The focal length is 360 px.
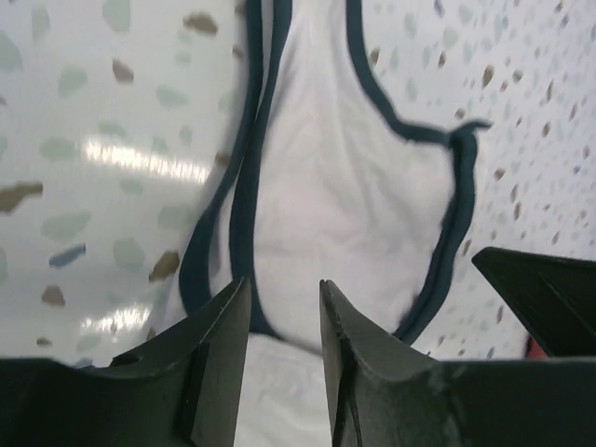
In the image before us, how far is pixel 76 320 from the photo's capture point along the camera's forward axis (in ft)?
0.579

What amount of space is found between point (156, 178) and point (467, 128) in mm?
286

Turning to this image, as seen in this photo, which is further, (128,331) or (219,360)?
(128,331)

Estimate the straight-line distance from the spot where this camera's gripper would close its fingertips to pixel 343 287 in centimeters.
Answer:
13.2

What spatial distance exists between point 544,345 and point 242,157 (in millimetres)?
197

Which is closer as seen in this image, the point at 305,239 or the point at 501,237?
the point at 305,239

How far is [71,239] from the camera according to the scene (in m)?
0.172

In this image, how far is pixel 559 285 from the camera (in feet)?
0.639

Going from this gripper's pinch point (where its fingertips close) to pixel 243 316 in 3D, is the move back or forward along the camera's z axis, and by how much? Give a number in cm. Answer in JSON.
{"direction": "back", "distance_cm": 2.4}

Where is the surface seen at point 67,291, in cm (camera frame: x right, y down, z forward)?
(-11.4, 3.1, 17.3)

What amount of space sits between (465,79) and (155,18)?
273 mm

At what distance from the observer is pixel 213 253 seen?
21.0cm

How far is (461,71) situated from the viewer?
1.083 ft

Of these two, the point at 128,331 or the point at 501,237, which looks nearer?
the point at 128,331

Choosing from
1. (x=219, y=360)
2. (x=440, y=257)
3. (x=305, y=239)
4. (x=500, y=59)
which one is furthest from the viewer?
(x=500, y=59)

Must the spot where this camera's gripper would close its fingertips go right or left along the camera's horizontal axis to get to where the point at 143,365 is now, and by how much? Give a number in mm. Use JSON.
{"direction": "left", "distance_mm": 21}

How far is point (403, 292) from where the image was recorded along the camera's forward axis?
1.025 ft

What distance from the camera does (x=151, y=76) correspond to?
18.5 centimetres

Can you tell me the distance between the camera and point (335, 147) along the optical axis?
0.256 metres

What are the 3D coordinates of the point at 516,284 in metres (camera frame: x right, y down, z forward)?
(0.123, 0.034, 0.208)

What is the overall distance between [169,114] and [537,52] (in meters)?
0.421

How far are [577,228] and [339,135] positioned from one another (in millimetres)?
456

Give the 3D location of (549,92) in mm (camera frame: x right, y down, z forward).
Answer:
(295, -161, 431)

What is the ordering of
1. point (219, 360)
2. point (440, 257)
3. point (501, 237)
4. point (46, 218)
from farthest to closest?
point (501, 237), point (440, 257), point (46, 218), point (219, 360)

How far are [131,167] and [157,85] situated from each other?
0.045 meters

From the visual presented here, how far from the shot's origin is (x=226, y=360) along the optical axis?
0.319ft

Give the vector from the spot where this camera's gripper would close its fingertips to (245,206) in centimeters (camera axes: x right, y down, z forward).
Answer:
(-2.7, -3.6, 6.7)
